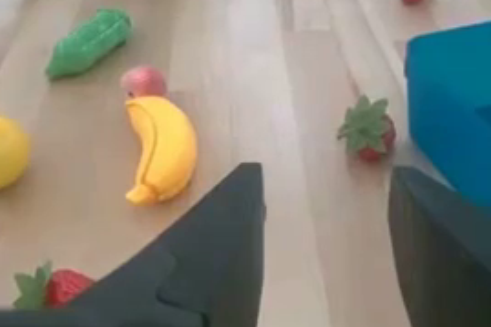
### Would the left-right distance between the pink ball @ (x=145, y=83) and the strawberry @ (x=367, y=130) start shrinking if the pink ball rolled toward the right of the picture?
yes

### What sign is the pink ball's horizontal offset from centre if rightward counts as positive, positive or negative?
negative

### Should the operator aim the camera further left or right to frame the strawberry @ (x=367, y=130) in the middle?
right

